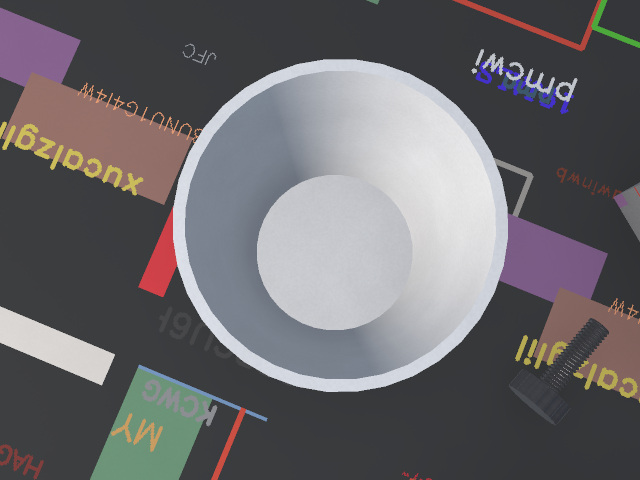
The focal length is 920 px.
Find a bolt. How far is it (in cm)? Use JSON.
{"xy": [558, 374], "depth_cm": 29.2}
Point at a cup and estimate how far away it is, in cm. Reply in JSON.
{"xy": [340, 225], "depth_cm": 30.5}
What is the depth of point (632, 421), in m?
0.303
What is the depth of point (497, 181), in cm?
22.7
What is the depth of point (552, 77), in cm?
31.5
